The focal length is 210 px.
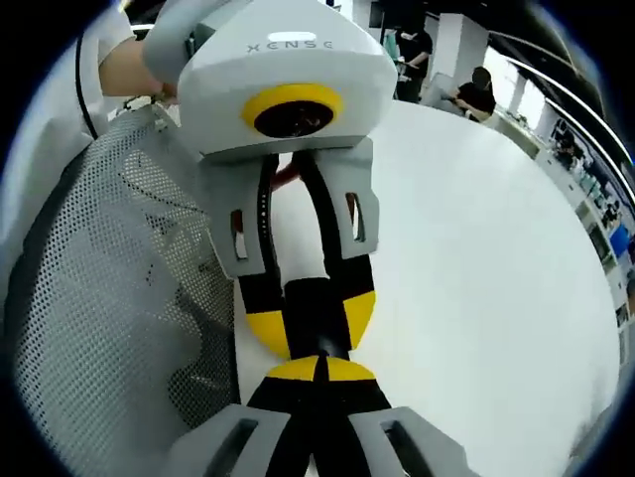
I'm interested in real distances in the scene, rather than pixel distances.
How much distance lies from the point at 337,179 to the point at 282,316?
0.084 meters

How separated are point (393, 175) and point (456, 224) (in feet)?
0.364

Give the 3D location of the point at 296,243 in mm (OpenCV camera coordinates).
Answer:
(-21, -10, 198)

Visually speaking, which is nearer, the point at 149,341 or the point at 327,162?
the point at 327,162

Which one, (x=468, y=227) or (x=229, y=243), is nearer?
(x=229, y=243)

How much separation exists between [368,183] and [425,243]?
0.430 ft

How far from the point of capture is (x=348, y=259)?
11.9 centimetres

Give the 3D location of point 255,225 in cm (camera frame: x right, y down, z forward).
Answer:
(-3.3, -1.6, 10.6)

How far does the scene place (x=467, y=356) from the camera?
13.6 centimetres

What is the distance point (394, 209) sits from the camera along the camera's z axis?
229 millimetres

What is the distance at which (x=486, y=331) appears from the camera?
0.147 metres

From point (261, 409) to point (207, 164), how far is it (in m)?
0.109

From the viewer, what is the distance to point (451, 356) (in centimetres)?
13.8

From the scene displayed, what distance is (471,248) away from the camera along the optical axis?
7.91 inches

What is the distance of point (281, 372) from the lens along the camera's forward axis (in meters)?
0.084

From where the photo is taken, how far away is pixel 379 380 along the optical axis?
5.21 inches

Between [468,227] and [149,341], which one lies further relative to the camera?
[468,227]

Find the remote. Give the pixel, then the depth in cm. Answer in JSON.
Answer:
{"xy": [316, 309], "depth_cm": 14.9}
